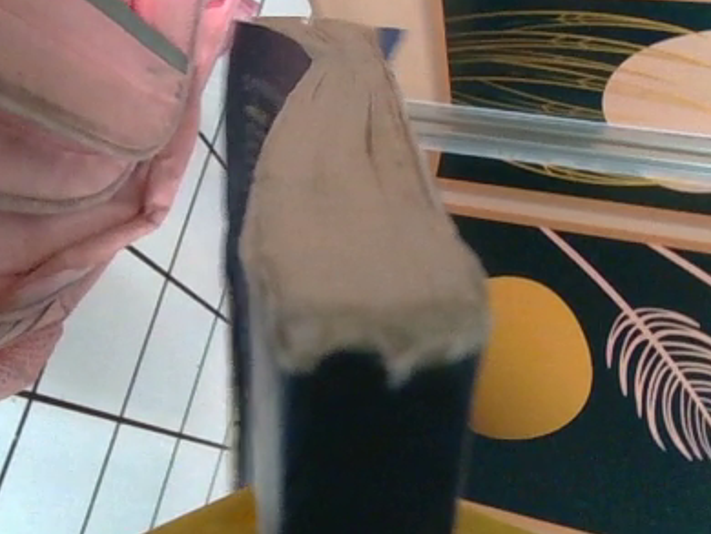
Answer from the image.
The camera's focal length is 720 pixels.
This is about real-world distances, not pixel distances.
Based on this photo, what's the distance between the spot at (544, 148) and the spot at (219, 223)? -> I'd say 44.4 cm.
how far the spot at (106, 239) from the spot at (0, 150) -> They're about 7.3 cm apart.
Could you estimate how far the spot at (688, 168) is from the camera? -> That's 81.0 cm.
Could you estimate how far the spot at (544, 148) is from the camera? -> It's about 84.5 cm away.
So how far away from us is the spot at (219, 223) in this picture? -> Approximately 56.0 cm.
